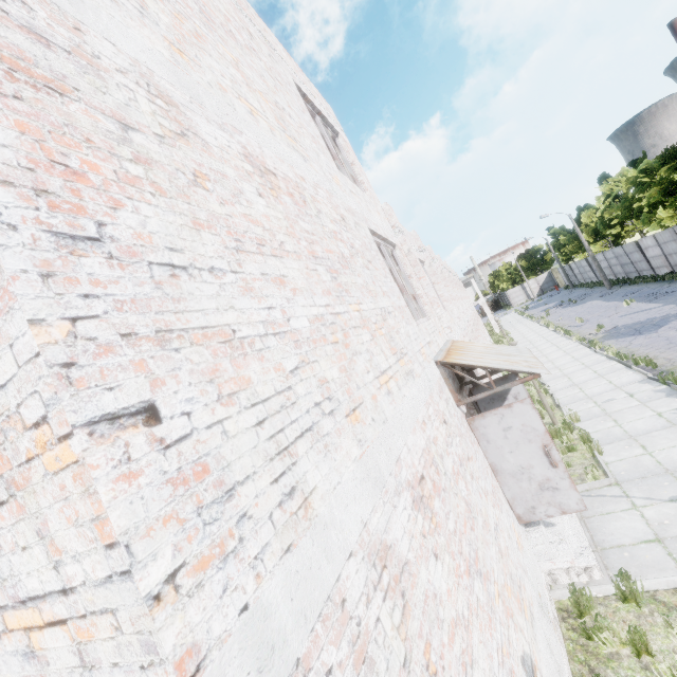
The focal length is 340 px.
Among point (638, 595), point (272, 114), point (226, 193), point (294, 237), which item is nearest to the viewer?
point (226, 193)

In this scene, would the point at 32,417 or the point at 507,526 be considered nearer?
the point at 32,417

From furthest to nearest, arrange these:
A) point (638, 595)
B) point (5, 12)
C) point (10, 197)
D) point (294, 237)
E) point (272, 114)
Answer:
point (638, 595), point (272, 114), point (294, 237), point (5, 12), point (10, 197)

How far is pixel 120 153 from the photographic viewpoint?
1802 millimetres

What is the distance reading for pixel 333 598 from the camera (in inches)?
66.4

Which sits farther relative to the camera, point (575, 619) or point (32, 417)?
point (575, 619)

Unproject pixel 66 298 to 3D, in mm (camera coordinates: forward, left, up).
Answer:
(1238, 996, 145)

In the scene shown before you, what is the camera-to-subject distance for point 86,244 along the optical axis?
140cm

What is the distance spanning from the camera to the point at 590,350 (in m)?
18.6

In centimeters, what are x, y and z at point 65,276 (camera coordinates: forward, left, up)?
(127, 103, 23)

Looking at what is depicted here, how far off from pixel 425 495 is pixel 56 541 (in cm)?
285

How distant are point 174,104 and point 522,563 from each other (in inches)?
281

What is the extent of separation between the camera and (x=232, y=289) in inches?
82.9

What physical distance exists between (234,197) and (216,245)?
27.8 inches

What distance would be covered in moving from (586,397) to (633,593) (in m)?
9.64

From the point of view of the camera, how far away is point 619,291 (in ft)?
104

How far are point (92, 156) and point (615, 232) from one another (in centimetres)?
5009

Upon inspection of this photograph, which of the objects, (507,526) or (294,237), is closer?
(294,237)

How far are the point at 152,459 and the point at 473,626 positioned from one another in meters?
3.14

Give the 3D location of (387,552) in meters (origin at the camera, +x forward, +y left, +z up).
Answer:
(2.27, -0.33, -1.43)

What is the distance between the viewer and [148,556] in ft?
3.60

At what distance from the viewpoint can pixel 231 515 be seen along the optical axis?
1.41 m

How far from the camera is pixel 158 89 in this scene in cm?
241
